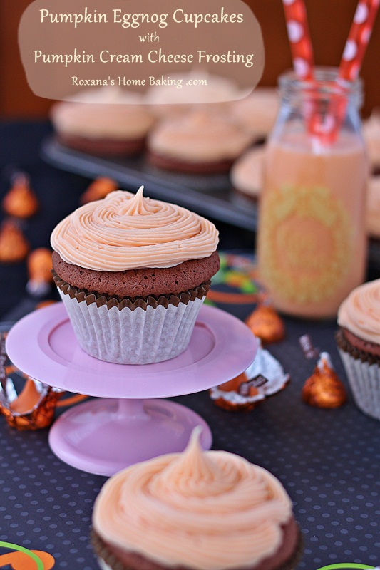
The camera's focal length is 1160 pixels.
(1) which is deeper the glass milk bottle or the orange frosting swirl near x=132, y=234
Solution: The glass milk bottle.
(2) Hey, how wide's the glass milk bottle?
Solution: About 55 mm.
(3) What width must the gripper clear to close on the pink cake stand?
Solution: About 104 mm.
